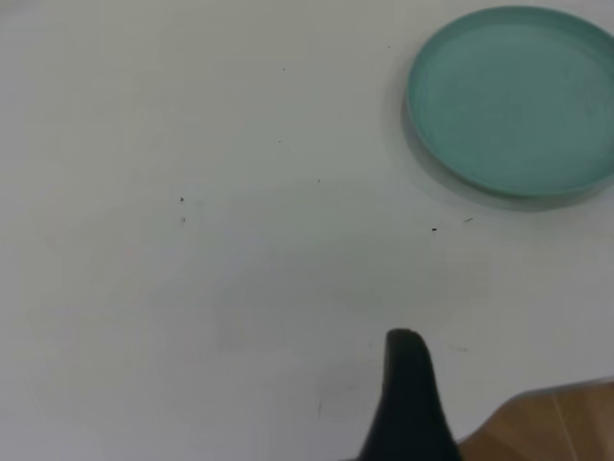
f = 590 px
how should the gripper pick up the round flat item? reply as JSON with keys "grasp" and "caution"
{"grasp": "pinch the rim from one side", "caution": "keep it level and close gently so it doesn't slip or tip"}
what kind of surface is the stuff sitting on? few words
A scuffed, pale white surface
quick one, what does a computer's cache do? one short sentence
It keeps frequently used data close at hand so it can be accessed faster.
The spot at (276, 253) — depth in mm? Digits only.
473
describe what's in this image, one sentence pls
A round teal-green plate sits near the top right of a scuffed white surface, with a dark blurry gripper finger and part of a brown object at the bottom edge.
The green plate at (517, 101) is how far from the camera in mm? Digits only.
518
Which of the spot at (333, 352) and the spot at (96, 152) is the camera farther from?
spot at (96, 152)
